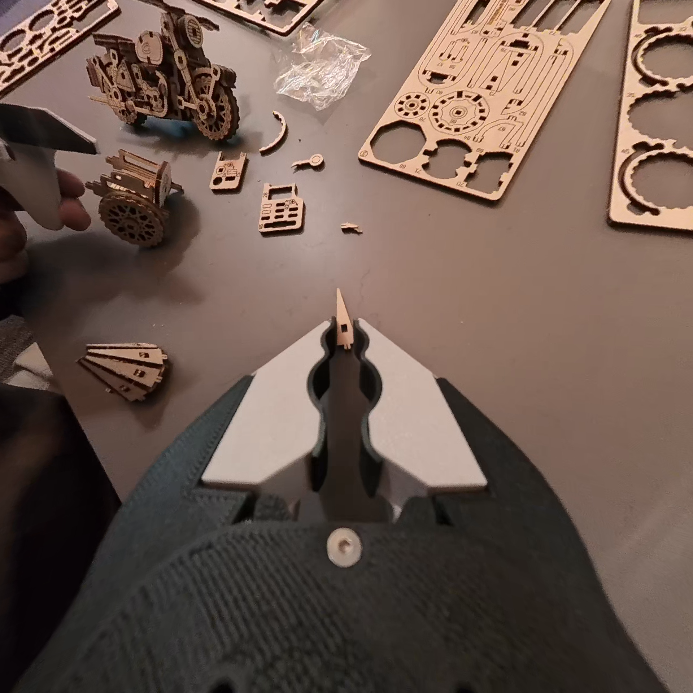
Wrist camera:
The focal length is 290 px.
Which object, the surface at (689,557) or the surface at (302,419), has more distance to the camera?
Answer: surface at (689,557)
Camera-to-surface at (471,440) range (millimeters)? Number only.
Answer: 74
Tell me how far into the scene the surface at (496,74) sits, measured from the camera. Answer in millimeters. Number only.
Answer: 180
